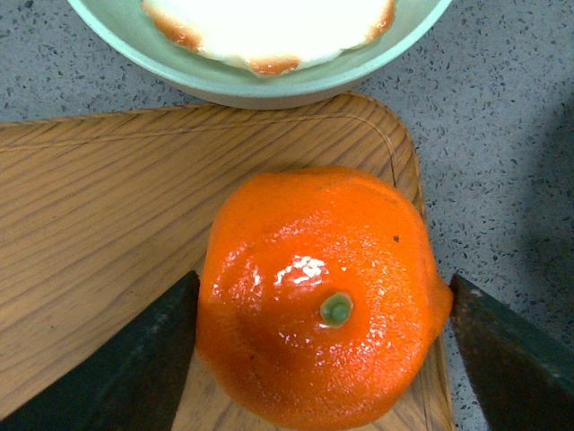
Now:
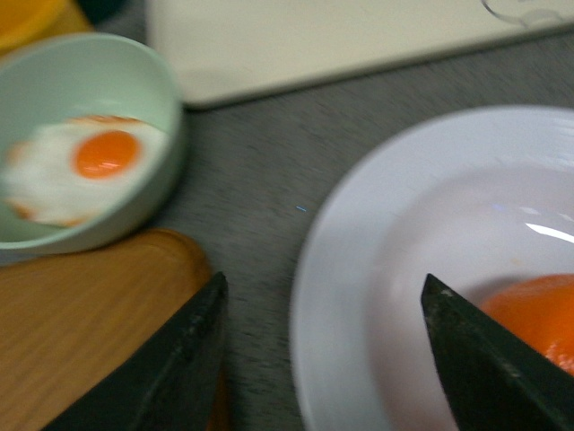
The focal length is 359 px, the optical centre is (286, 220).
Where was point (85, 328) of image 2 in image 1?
hidden
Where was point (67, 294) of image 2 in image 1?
[244, 165]
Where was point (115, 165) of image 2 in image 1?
out of view
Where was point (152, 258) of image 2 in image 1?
[357, 132]
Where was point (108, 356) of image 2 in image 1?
hidden
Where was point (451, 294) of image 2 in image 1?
on the gripper
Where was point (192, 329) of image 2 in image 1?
on the gripper
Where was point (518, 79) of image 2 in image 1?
out of view
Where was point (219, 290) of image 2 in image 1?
on the gripper
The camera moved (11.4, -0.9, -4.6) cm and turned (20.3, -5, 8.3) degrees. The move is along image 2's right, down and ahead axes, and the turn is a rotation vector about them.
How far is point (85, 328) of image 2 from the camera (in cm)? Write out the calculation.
In image 1: hidden, so can't triangulate
Depth ≈ 18.3 cm
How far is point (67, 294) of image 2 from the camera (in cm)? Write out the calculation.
In image 1: (244, 165)
Lens distortion: small
Without the rotation = (244, 165) rotated by (-20.3, 5, -8.3) degrees = (277, 298)
Shift in x = 277 - 67 = 210 px
Pixels from centre = 277 - 286 = -9 px
Depth = (focal length · move right - pixels from centre · move ahead) / shift = (359 · 11.4 - (-9) · (-4.6)) / 210 = (4092.6 - 41.4) / 210 = 4051.2 / 210 = 19.3 cm
